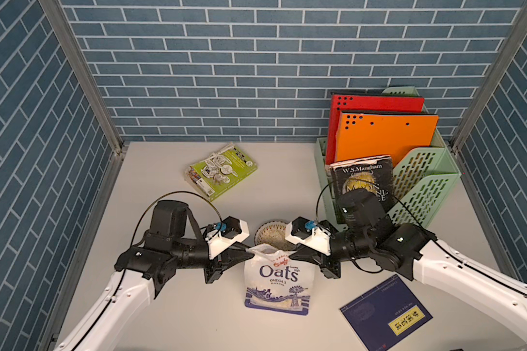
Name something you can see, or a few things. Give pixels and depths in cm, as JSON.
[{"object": "green comic paperback book", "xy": [212, 175], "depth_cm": 110.6}, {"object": "red folder", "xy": [340, 103], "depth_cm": 93.6}, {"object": "orange folder", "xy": [359, 135], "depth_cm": 90.4}]
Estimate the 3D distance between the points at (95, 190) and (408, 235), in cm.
97.0
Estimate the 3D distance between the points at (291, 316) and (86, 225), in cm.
67.1
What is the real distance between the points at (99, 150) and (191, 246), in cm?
68.1
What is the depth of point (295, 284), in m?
0.777
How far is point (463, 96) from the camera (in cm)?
112.7
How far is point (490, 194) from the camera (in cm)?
110.4
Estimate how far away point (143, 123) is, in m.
1.207
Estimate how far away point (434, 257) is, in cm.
54.2
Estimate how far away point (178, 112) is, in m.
1.167
